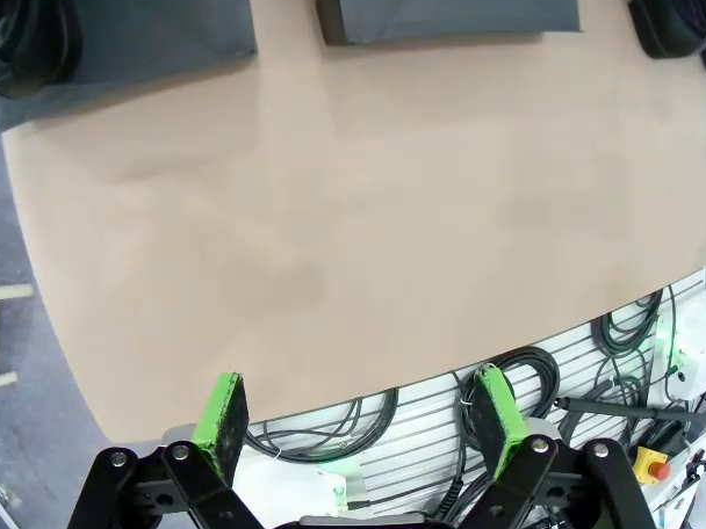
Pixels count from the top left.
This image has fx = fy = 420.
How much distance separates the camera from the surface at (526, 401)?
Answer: 615 mm
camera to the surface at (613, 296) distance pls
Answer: 429 mm
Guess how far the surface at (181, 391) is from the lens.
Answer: 365 mm
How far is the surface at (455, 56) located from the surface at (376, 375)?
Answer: 306 mm
